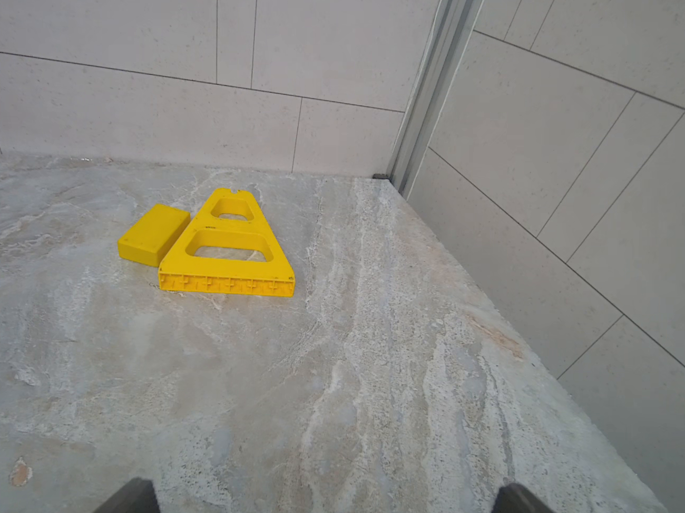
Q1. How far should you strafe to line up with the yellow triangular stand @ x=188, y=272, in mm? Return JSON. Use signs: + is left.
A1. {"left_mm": 101}

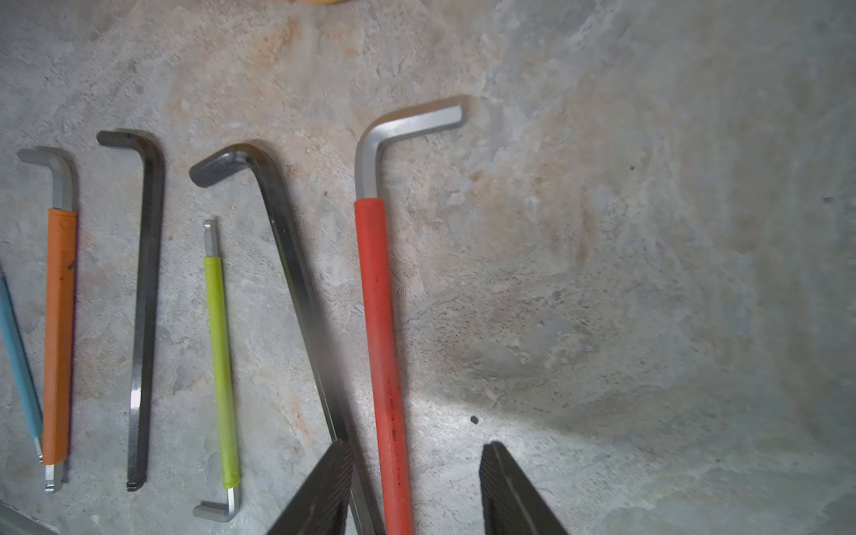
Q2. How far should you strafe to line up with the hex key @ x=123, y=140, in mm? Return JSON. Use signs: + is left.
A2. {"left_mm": 169}

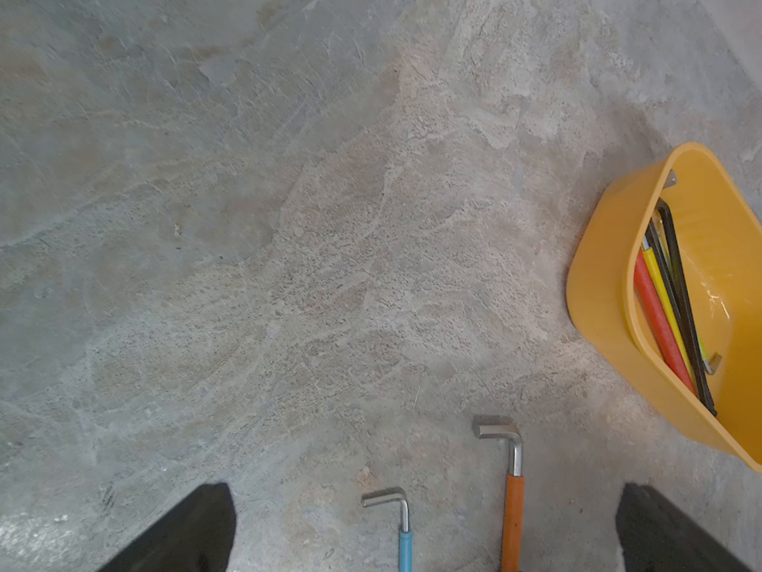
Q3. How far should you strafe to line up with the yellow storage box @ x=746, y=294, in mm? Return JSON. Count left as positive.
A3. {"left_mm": -307}

